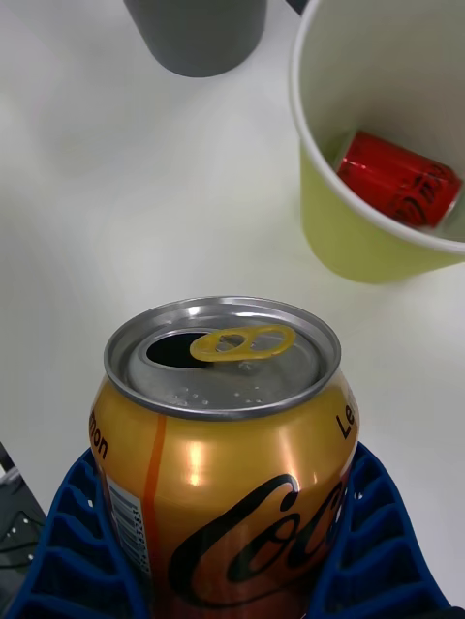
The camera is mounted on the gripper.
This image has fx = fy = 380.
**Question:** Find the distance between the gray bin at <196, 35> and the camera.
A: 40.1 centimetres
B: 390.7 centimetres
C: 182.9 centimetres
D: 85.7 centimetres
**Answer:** A

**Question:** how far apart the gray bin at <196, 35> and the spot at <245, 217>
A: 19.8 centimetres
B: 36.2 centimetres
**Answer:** A

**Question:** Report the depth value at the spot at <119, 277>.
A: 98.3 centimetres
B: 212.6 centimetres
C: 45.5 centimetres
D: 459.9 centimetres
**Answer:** C

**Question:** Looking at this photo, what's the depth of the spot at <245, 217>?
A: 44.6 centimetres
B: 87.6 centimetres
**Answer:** A

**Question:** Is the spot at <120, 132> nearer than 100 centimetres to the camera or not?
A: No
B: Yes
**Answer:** B

